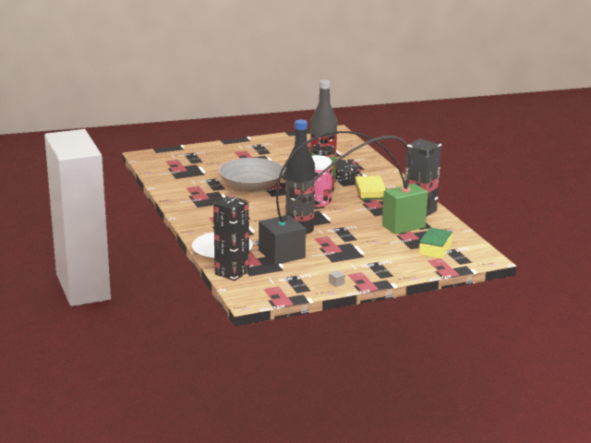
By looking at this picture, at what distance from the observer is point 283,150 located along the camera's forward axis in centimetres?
361.7

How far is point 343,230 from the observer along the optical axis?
10.163 ft

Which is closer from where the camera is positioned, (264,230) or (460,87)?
(264,230)

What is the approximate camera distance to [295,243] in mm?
2911

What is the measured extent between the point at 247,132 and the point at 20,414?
8.874ft

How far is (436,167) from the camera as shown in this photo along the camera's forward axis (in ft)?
10.32

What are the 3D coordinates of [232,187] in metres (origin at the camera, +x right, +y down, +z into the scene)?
(-0.181, -0.096, 3.350)

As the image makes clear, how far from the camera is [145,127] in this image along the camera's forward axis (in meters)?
6.22

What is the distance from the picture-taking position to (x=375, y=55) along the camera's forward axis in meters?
6.48

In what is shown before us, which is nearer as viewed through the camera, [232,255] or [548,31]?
[232,255]

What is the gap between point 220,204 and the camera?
2.77 metres

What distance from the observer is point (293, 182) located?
3.01 m

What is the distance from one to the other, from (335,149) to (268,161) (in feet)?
0.68

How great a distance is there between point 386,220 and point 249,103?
3.40m

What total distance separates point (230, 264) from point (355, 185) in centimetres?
67.4

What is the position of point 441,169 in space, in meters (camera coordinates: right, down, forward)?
(0.716, -0.255, 5.733)
